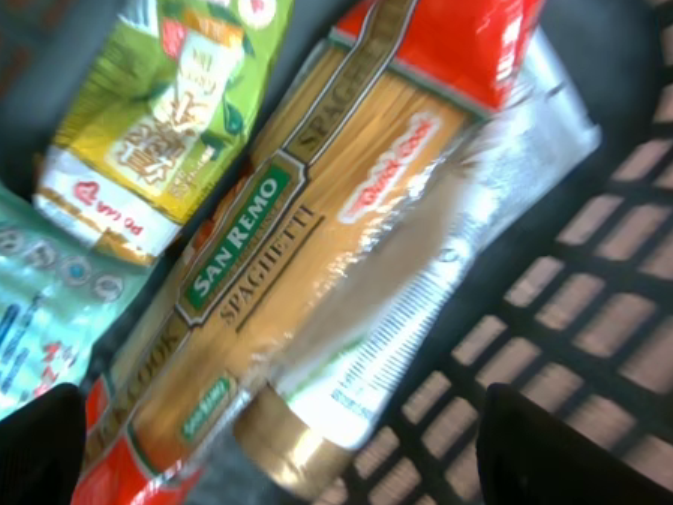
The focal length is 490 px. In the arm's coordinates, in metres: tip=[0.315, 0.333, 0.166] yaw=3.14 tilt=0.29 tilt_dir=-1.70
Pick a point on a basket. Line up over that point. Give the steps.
Basket: pixel (595, 315)
Going straight down, the gripper lands at: (262, 288)
Gap right in the image ≈ 0.127 m
Gap up in the image ≈ -0.008 m
Image right, in the arm's axes = (cos(yaw), sin(yaw)) = (cos(3.14), sin(3.14)) = (-1.000, 0.002)
Image up, in the arm's axes = (-sin(yaw), cos(yaw)) = (-0.002, -1.000)
Move = gap right * image right + gap up * image up = 0.127 * (-1.000, 0.002) + (-0.008) * (-0.002, -1.000) = (-0.127, 0.008) m
New position = tip + move = (0.315, 0.333) + (-0.127, 0.008) = (0.188, 0.341) m
Distance to move = sqrt((-0.127)^2 + 0.008^2) = 0.127 m
Lined up already (within 0.02 m)? 0.127 >= 0.02, so no
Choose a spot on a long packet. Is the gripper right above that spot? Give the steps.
Long packet: pixel (399, 90)
Going straight down, the gripper lands at: (262, 288)
Gap right in the image ≈ 0.051 m
Gap up in the image ≈ 0.075 m
Image right, in the arm's axes = (cos(yaw), sin(yaw)) = (cos(3.14), sin(3.14)) = (-1.000, 0.002)
Image up, in the arm's axes = (-sin(yaw), cos(yaw)) = (-0.002, -1.000)
Move = gap right * image right + gap up * image up = 0.051 * (-1.000, 0.002) + 0.075 * (-0.002, -1.000) = (-0.051, -0.075) m
New position = tip + move = (0.315, 0.333) + (-0.051, -0.075) = (0.264, 0.258) m
Distance to move = sqrt((-0.051)^2 + (-0.075)^2) = 0.091 m
Lined up (within 0.02 m)? 0.091 >= 0.02, so no
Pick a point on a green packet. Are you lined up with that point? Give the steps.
Green packet: pixel (153, 134)
Going straight down, the gripper lands at: (262, 288)
Gap right in the image ≈ -0.044 m
Gap up in the image ≈ 0.058 m
Image right, in the arm's axes = (cos(yaw), sin(yaw)) = (cos(3.14), sin(3.14)) = (-1.000, 0.002)
Image up, in the arm's axes = (-sin(yaw), cos(yaw)) = (-0.002, -1.000)
Move = gap right * image right + gap up * image up = -0.044 * (-1.000, 0.002) + 0.058 * (-0.002, -1.000) = (0.044, -0.058) m
New position = tip + move = (0.315, 0.333) + (0.044, -0.058) = (0.359, 0.275) m
Distance to move = sqrt(0.044^2 + (-0.058)^2) = 0.073 m
Lined up (within 0.02 m)? 0.073 >= 0.02, so no
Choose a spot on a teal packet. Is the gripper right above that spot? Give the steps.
Teal packet: pixel (42, 295)
Going straight down, the gripper lands at: (262, 288)
Gap right in the image ≈ -0.097 m
Gap up in the image ≈ -0.012 m
Image right, in the arm's axes = (cos(yaw), sin(yaw)) = (cos(3.14), sin(3.14)) = (-1.000, 0.002)
Image up, in the arm's axes = (-sin(yaw), cos(yaw)) = (-0.002, -1.000)
Move = gap right * image right + gap up * image up = -0.097 * (-1.000, 0.002) + (-0.012) * (-0.002, -1.000) = (0.097, 0.012) m
New position = tip + move = (0.315, 0.333) + (0.097, 0.012) = (0.412, 0.345) m
Distance to move = sqrt(0.097^2 + 0.012^2) = 0.098 m
Lined up (within 0.02 m)? 0.098 >= 0.02, so no
